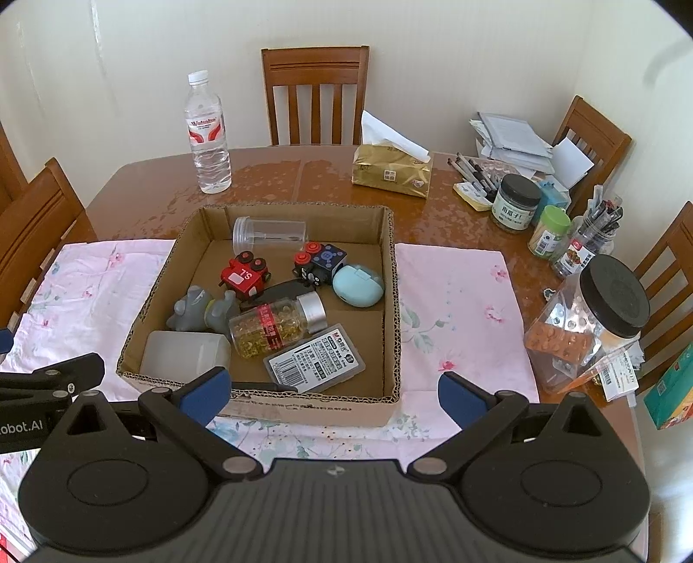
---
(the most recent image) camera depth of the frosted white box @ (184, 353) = 11.0 inches
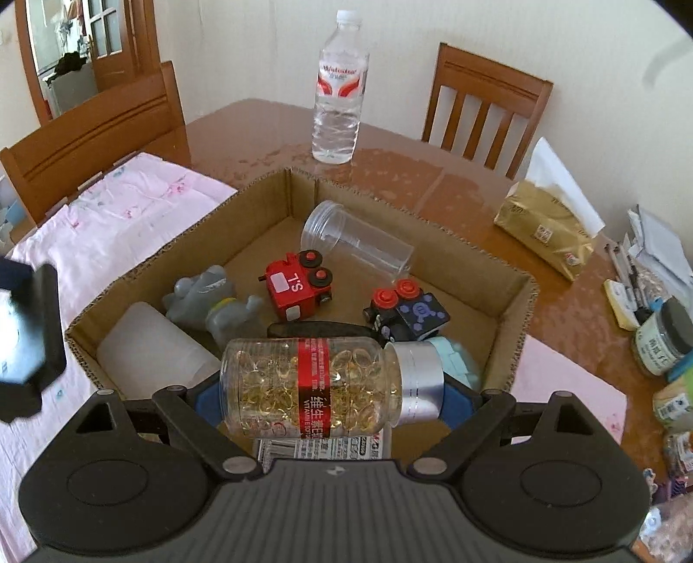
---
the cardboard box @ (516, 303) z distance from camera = 9.3 inches
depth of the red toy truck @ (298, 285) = 9.5 inches
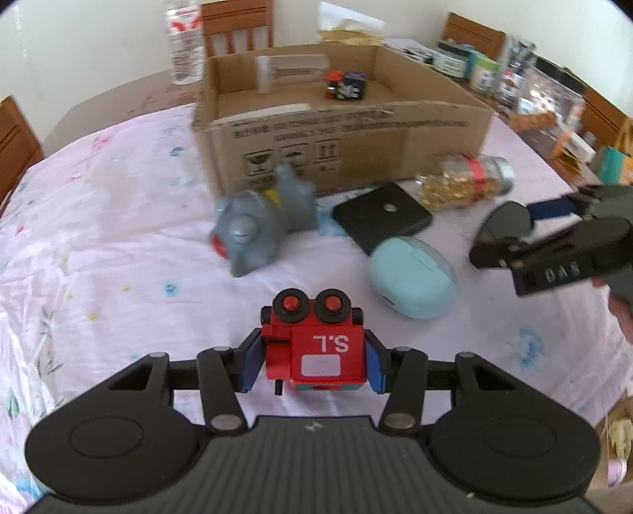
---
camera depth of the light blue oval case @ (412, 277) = 6.6 inches
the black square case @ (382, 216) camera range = 8.4 inches
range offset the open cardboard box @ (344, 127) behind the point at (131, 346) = 1.2 inches
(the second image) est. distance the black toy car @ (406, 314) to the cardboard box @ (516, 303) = 3.9 inches
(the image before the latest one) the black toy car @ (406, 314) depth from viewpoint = 9.1 inches
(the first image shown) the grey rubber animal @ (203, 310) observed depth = 12.2 inches
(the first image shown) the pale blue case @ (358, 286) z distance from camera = 13.9 inches
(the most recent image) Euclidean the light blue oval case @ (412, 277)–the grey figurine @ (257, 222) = 3.8 inches
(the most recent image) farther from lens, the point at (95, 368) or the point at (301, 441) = The point at (95, 368)
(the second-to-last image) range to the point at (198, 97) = 57.5 inches
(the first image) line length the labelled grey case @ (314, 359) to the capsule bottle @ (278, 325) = 2.0 inches
